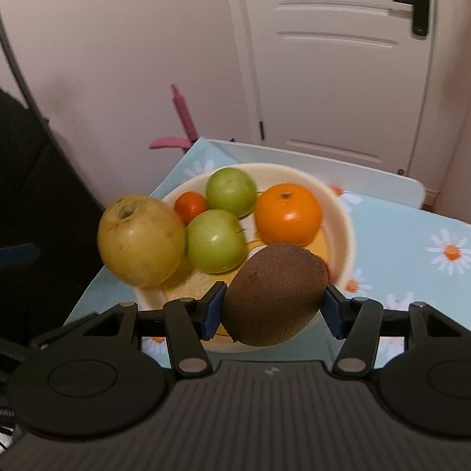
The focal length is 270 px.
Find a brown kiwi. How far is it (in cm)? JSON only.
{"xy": [274, 295], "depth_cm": 11.4}
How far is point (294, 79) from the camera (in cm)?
109.0
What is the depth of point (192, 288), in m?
0.23
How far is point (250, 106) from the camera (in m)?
1.29
